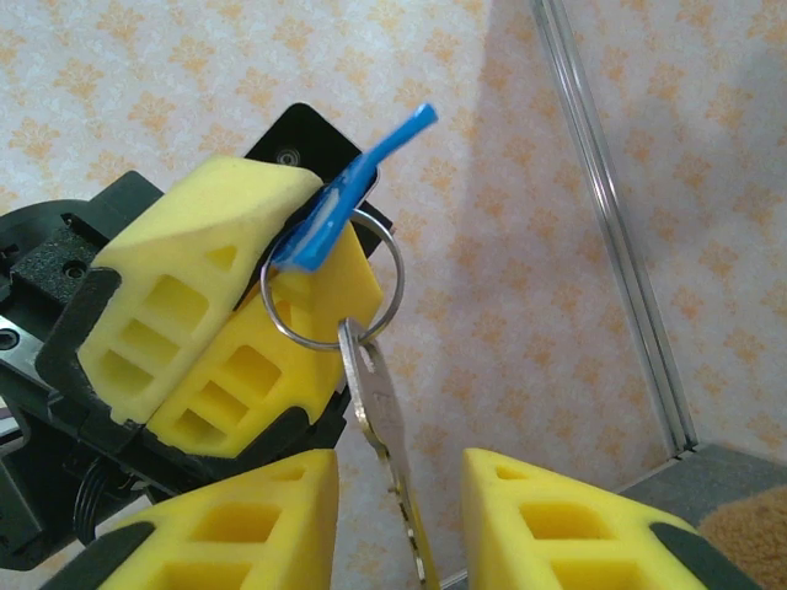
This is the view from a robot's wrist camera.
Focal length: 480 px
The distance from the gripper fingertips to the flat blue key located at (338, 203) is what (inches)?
Roughly 2.1 inches.
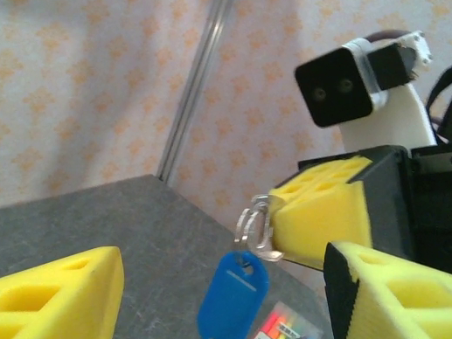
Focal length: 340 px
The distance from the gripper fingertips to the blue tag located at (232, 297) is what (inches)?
Roughly 2.0 inches.
